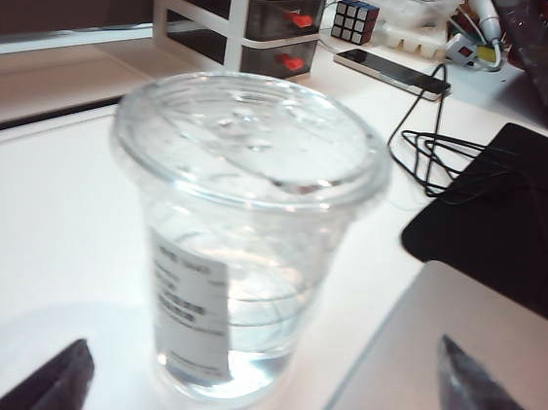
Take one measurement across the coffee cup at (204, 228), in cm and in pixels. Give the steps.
Real span ≈ 10.7 cm
Endpoints: (154, 316), (289, 82)
Span in the image = √((289 − 154)² + (316 − 82)²) = 270 px
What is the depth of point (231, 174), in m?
0.12
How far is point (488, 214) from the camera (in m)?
0.37
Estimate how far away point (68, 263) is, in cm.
24.0
